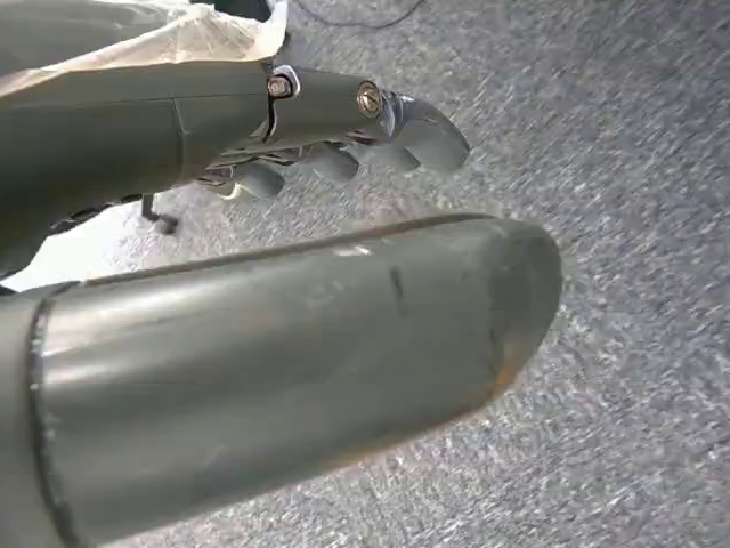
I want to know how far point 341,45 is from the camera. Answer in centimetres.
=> about 93.2 centimetres
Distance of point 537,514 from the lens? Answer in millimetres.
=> about 541 millimetres
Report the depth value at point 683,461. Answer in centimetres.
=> about 47.8 centimetres
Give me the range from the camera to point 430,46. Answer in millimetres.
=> about 800 millimetres
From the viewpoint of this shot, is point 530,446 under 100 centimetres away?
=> yes
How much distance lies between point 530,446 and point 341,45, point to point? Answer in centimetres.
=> about 77.1 centimetres
